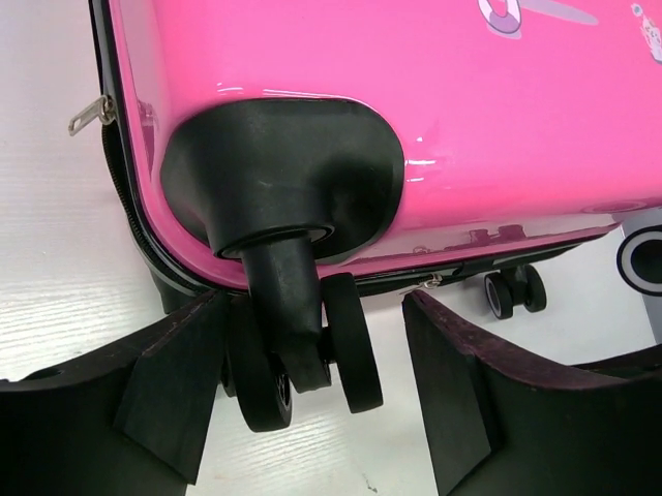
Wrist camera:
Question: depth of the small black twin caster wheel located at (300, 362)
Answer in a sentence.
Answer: The small black twin caster wheel located at (300, 362) lies at roughly 124 millimeters from the camera.

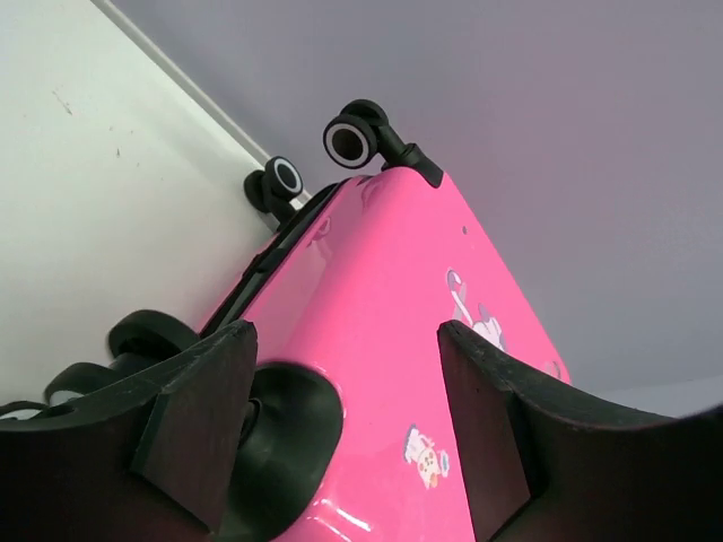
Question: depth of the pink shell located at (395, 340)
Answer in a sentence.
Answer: The pink shell located at (395, 340) lies at roughly 275 millimeters from the camera.

